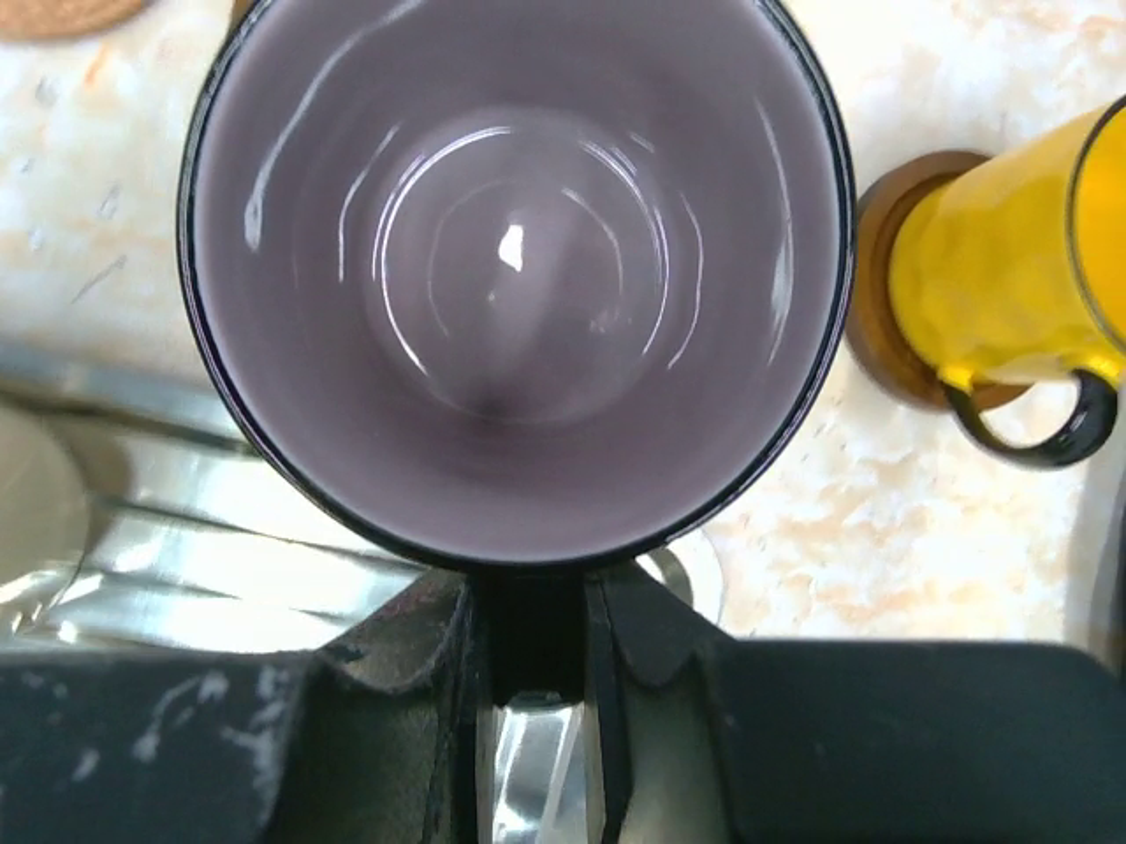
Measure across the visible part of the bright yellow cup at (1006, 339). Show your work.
Physical size: about 10.2 cm
Endpoints: (1006, 153), (1006, 456)
Size in the image = 456 - 153 = 303 px
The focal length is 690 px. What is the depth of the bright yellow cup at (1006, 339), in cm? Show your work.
Distance = focal length * physical size / size in the image = 690 * 10.2 / 303 = 23.2 cm
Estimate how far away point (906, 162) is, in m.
0.284
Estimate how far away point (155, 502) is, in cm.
22.5
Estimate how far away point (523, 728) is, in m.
0.253
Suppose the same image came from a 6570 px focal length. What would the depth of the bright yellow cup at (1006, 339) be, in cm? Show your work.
Distance = focal length * physical size / size in the image = 6570 * 10.2 / 303 = 221.2 cm
